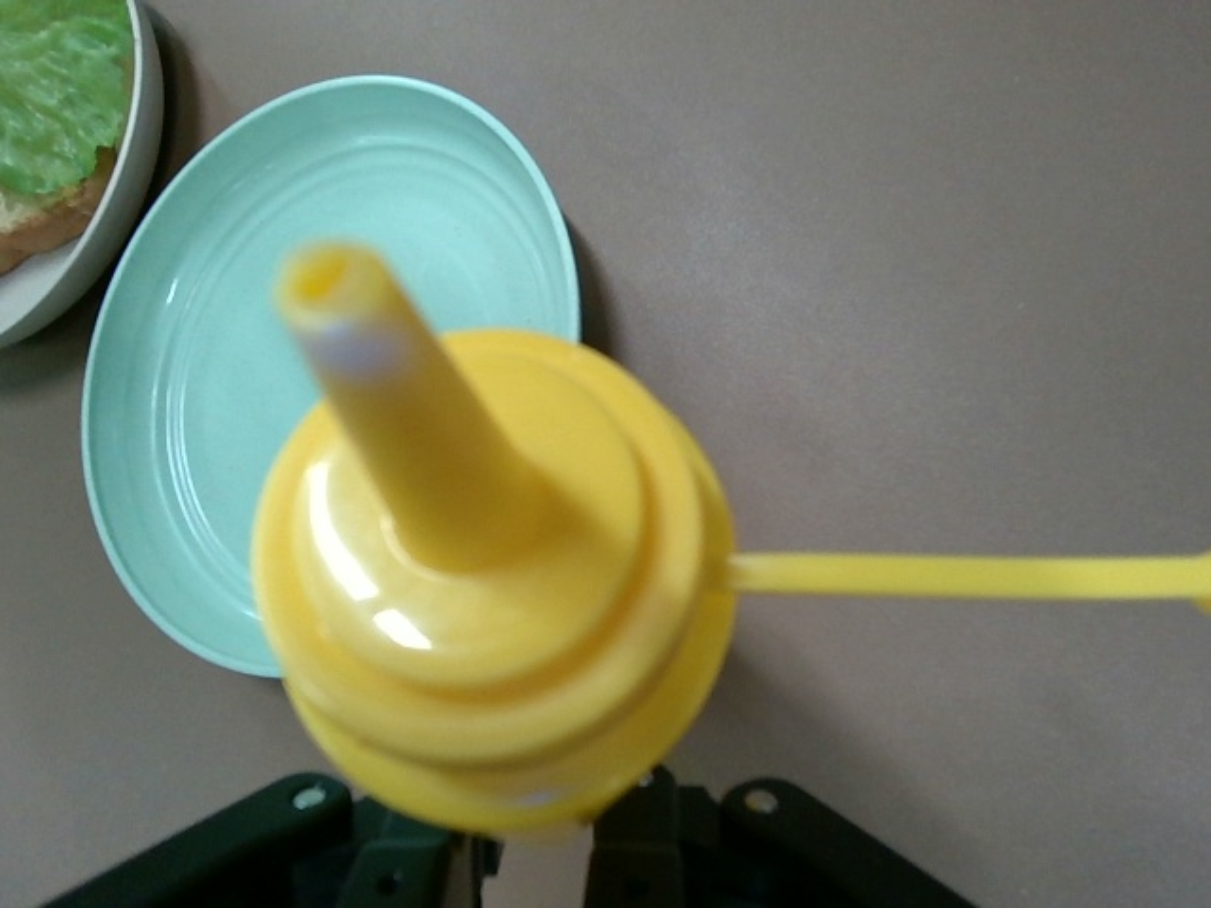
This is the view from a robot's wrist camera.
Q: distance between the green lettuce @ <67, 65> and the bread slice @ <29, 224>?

6.7 centimeters

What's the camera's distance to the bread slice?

30.9 centimeters

